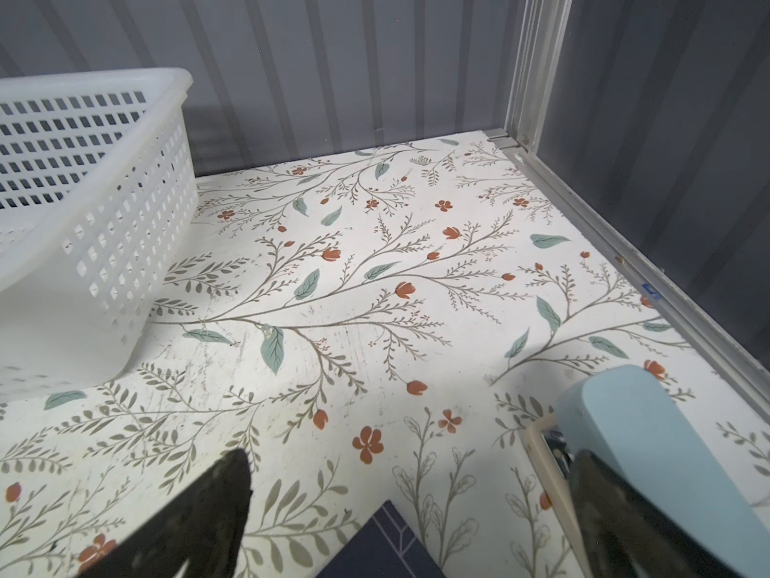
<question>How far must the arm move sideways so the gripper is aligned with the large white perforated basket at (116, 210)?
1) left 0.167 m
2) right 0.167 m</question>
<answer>1)</answer>
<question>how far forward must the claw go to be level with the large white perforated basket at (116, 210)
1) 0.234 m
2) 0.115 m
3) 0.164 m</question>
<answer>2)</answer>
